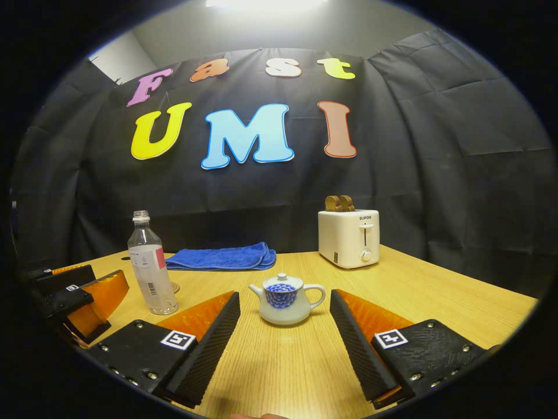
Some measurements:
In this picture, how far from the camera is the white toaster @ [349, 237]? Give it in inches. 16.5 inches
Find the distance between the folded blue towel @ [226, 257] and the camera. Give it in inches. 20.8 inches
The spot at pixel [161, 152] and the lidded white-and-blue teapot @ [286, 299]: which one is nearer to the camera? the lidded white-and-blue teapot @ [286, 299]
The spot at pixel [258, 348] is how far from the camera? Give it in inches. 6.8 inches
